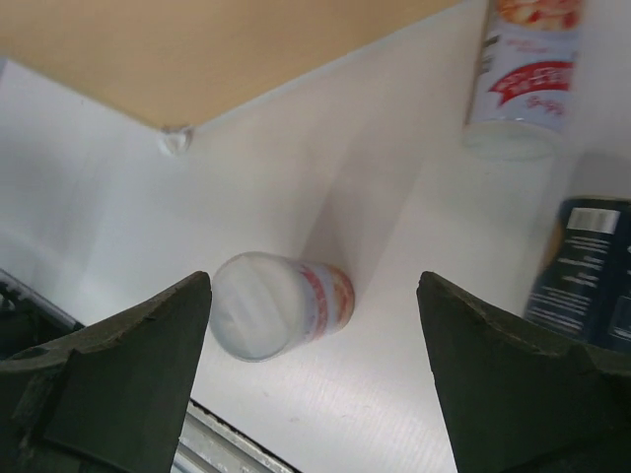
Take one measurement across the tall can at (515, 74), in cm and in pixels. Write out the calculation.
Actual span ≈ 5.9 cm
Opposite edges: (478, 68), (570, 85)
Span in the image = √((570 − 478)² + (85 − 68)²) = 94 px
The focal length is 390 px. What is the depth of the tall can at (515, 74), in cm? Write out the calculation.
Depth = focal length × actual span ÷ span in the image = 390 × 5.9 ÷ 94 = 24.5 cm
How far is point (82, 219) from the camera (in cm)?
45.7
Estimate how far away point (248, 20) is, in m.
0.284
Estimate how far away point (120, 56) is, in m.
0.284
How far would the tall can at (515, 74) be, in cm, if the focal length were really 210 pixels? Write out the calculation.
Depth = focal length × actual span ÷ span in the image = 210 × 5.9 ÷ 94 = 13.2 cm
